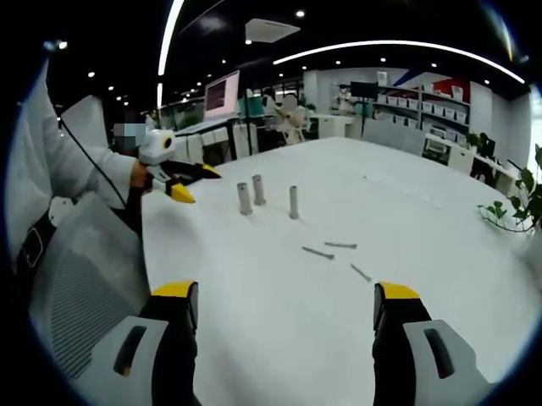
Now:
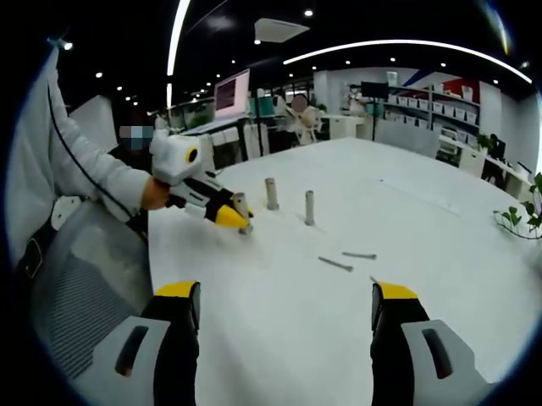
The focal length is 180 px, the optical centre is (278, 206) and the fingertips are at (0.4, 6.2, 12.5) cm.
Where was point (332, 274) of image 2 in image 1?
[316, 264]
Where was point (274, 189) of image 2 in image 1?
[261, 186]
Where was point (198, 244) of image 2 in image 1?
[190, 239]
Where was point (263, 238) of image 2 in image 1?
[251, 232]
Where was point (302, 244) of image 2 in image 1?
[288, 237]
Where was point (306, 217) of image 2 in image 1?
[291, 211]
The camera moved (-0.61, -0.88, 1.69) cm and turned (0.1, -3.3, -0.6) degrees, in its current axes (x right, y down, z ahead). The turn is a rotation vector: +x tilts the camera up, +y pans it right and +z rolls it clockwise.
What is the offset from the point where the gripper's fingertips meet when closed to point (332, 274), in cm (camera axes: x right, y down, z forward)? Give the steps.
In image 1: (316, 264)
Lens distortion: small
Without the rotation = (316, 264) rotated by (-0.1, 3.3, 0.6) degrees = (326, 266)
Shift in y = 266 - 274 = -8 px, too small to triangulate
Depth ≈ 22.1 cm
Right of the camera ≈ 7.2 cm
Down from the camera ≈ 9.0 cm
From the fingertips = (right, down, depth) - fingertips = (7.2, 9.0, 22.1) - (0.4, 6.2, 12.5) = (6.8, 2.8, 9.6) cm
Between the fingers? no
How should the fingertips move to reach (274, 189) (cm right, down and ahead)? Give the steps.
In image 1: (261, 186)
Lens distortion: small
Without the rotation = (261, 186) rotated by (-0.1, 3.3, 0.6) degrees = (272, 186)
Shift in y = 186 - 189 = -3 px, too small to triangulate
Depth ≈ 35.7 cm
Right of the camera = (x - centre x) · depth / focal length = (274 - 278) · 35.7 / 180 = -0.8 cm
Down from the camera = (y - centre y) · depth / focal length = (189 - 206) · 35.7 / 180 = -3.4 cm
From the fingertips = (right, down, depth) - fingertips = (-0.8, -3.4, 35.7) - (0.4, 6.2, 12.5) = (-1.2, -9.6, 23.2) cm
Between the fingers? no
